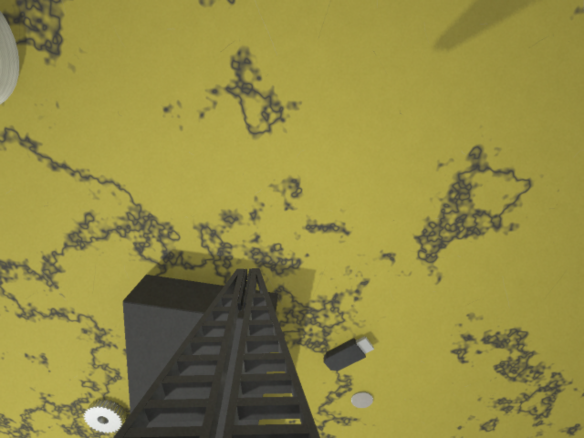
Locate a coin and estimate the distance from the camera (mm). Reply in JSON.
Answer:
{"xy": [361, 400], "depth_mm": 335}

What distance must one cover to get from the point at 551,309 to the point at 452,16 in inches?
10.61

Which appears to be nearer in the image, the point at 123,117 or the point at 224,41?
the point at 224,41

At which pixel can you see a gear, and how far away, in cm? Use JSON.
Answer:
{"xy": [105, 415], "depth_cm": 34.6}

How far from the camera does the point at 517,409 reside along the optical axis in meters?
0.336

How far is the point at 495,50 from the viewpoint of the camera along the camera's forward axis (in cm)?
21.1

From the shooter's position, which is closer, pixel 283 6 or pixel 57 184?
pixel 283 6

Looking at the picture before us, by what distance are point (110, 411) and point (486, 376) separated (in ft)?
1.335

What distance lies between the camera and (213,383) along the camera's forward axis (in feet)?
0.284

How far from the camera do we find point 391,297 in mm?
288

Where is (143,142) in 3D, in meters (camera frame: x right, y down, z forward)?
(-0.116, -0.060, 0.242)

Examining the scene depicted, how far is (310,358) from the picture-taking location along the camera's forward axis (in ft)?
1.045

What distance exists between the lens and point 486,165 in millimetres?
240

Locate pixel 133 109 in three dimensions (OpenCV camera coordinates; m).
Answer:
(-0.119, -0.083, 0.233)

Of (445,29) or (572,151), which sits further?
(572,151)

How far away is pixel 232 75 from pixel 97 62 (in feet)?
0.320

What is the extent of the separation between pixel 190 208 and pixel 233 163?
5.5cm

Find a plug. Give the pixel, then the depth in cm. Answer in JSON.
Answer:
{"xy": [347, 353], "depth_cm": 30.2}

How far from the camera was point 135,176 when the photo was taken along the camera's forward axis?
0.253 meters

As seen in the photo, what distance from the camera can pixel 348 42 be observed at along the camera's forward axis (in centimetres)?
21.3
